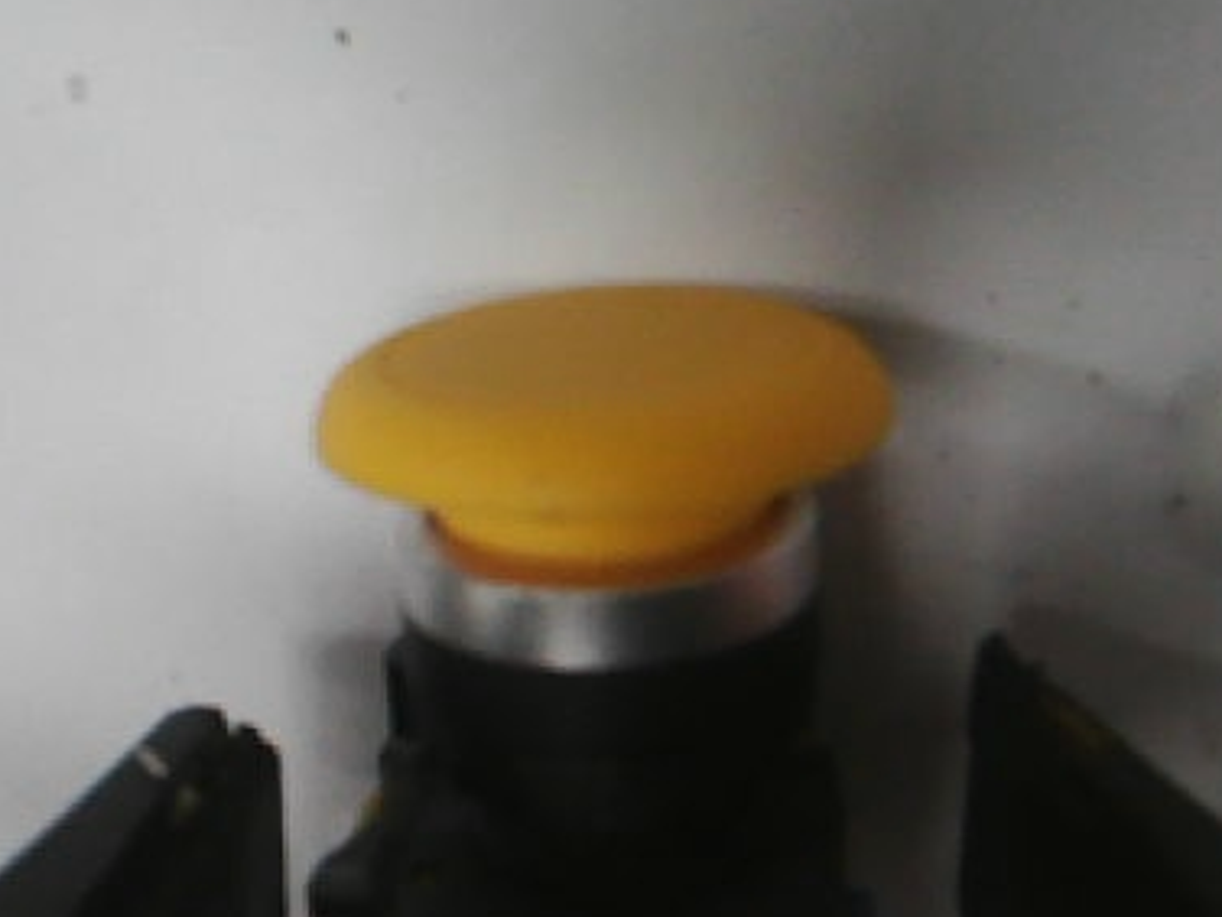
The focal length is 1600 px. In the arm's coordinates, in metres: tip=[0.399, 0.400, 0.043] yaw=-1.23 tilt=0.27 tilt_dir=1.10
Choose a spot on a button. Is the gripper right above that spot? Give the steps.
Button: at (612, 616)
Going straight down, the gripper lands at: (622, 818)
Gap right in the image ≈ 0.002 m
Gap up in the image ≈ 0.020 m
Image right, in the arm's axes = (cos(yaw), sin(yaw)) = (cos(-1.23), sin(-1.23)) = (0.334, -0.942)
Image up, in the arm's axes = (-sin(yaw), cos(yaw)) = (0.942, 0.334)
Move = gap right × image right + gap up × image up = 0.002 × (0.334, -0.942) + 0.020 × (0.942, 0.334) = (0.020, 0.005) m
New position = tip + move = (0.399, 0.400) + (0.020, 0.005) = (0.419, 0.405) m
Distance to move = √(0.020² + 0.005²) = 0.021 m
Lined up (within 0.02 m)? 0.021 ≥ 0.02, so no
